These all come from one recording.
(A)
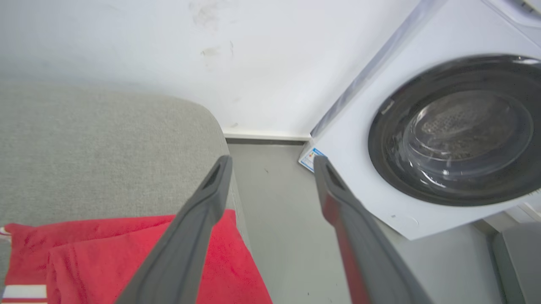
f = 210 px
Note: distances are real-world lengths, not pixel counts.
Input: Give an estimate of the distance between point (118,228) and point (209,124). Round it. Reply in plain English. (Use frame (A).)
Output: About 10 inches apart.
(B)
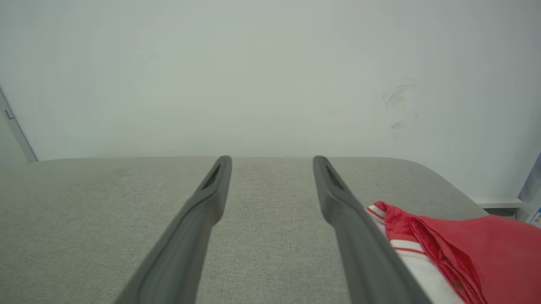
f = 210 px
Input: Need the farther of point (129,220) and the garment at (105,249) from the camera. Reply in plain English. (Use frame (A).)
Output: The more distant is point (129,220).
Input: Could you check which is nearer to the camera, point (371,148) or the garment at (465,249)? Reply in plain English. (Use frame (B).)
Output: Closer: the garment at (465,249)
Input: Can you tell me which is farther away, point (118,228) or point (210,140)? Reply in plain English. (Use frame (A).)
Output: Point (210,140), it's more distant.
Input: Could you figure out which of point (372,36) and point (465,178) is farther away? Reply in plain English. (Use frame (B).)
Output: Farther: point (465,178)
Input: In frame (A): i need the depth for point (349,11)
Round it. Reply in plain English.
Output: The camera is 21 inches from point (349,11).
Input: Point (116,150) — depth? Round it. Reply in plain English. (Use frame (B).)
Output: About 31 inches from the camera.
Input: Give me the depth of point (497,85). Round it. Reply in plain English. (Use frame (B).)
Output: About 23 inches.
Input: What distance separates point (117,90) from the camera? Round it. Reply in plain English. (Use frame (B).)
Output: I'd estimate 27 inches.
